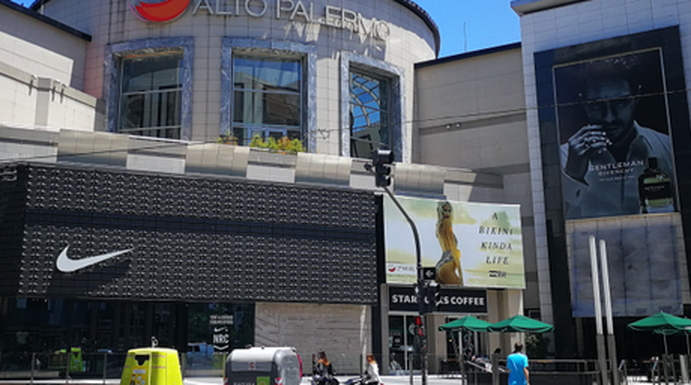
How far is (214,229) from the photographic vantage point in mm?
32175

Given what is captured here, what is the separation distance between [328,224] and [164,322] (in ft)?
27.0

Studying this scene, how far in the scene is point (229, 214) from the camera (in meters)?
32.6

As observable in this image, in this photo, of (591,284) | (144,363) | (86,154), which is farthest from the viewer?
(591,284)

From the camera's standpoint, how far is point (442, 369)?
3503 centimetres

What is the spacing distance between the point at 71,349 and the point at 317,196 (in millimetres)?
12150

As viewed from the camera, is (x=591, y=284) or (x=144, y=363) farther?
(x=591, y=284)

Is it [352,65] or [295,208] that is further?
[352,65]

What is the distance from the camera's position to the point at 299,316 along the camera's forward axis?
33.5m

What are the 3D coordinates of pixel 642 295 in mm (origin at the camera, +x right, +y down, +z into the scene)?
(13790, 4793, 36742)

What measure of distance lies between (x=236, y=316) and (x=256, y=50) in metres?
15.2

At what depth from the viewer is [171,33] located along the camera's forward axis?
40608mm

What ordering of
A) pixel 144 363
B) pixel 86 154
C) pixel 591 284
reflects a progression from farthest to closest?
pixel 591 284 → pixel 86 154 → pixel 144 363

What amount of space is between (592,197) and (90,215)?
23739 millimetres

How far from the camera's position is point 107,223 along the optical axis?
30247 millimetres

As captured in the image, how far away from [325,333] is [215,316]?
4.90m

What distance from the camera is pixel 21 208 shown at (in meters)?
28.8

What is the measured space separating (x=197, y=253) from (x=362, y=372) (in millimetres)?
8584

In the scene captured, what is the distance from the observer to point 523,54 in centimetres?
4224

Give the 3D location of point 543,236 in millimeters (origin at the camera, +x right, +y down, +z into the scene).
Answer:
(10030, 2256, 39909)

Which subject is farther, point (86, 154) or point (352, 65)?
point (352, 65)

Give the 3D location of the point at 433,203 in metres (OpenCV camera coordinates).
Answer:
(4.20, 0.54, 37.37)

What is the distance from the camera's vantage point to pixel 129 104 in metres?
41.2
